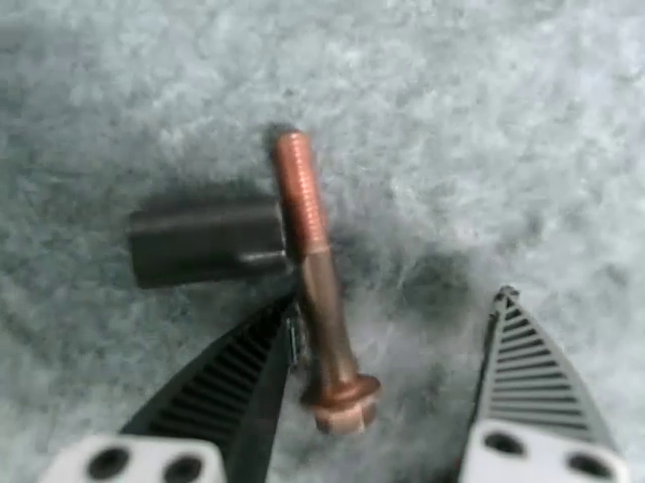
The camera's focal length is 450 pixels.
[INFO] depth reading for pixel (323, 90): 123 mm
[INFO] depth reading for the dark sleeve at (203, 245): 108 mm
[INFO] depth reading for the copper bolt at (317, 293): 120 mm
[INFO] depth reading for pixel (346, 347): 122 mm
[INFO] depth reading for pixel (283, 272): 116 mm
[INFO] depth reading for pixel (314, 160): 124 mm
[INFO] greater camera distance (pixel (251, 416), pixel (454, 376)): Pixel (454, 376)
